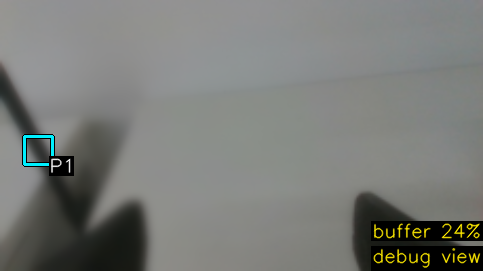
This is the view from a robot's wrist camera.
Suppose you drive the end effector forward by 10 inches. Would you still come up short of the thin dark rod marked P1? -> Yes.
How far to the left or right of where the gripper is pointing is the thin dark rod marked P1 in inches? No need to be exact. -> Left 11 inches.
